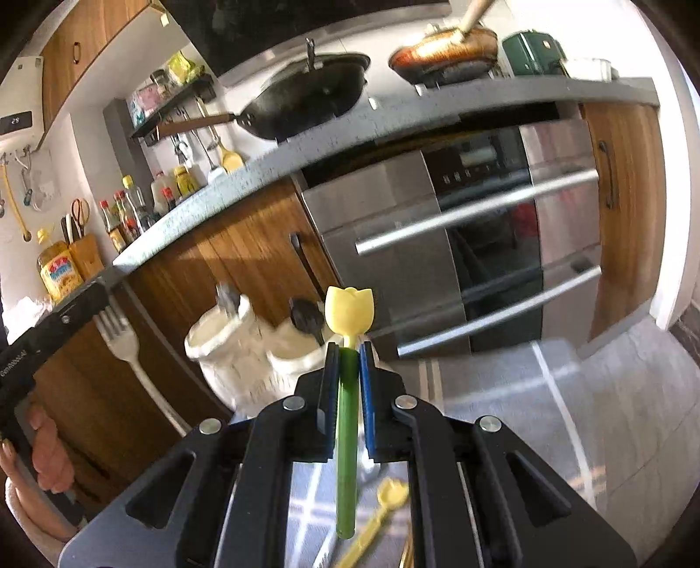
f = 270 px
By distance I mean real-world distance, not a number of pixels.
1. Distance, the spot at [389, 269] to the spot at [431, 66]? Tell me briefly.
~504 millimeters
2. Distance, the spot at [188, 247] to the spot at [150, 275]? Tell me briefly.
~139 millimeters
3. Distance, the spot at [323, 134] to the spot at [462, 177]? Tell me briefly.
~228 millimeters
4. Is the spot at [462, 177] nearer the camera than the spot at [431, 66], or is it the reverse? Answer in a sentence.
Pretty sure it's the spot at [462, 177].
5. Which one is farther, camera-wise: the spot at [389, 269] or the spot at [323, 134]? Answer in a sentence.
That's the spot at [389, 269].
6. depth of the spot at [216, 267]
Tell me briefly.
Depth: 463 millimeters.
